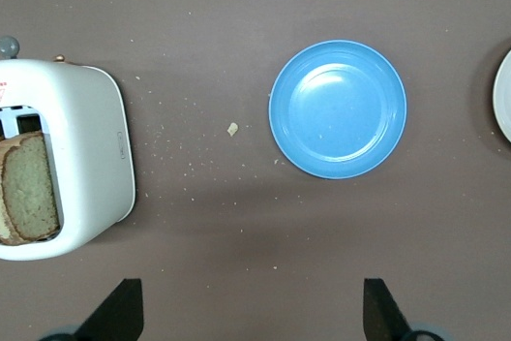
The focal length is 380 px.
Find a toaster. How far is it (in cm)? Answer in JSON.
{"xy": [67, 101], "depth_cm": 40.9}
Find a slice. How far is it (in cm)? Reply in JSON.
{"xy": [17, 188], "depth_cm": 36.0}
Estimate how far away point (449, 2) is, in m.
0.548
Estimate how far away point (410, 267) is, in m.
0.592
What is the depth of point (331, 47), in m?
0.535
